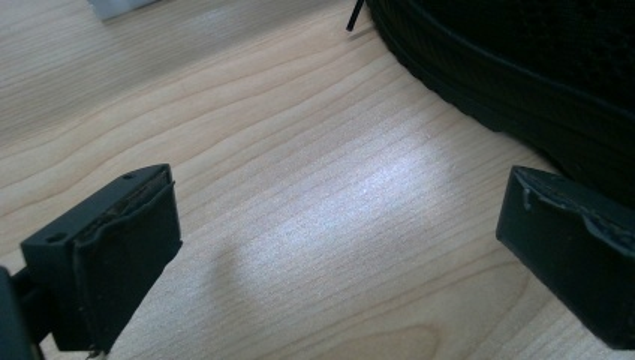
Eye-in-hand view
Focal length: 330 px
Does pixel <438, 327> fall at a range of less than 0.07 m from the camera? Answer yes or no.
No.
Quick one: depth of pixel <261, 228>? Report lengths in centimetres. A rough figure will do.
Approximately 12 cm.
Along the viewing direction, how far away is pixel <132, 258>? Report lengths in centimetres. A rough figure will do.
Approximately 7 cm.
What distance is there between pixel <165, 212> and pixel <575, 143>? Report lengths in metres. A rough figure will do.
Approximately 0.13 m.
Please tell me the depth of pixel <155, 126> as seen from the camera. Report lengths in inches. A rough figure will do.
Approximately 6 in.
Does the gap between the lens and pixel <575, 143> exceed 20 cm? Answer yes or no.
No.
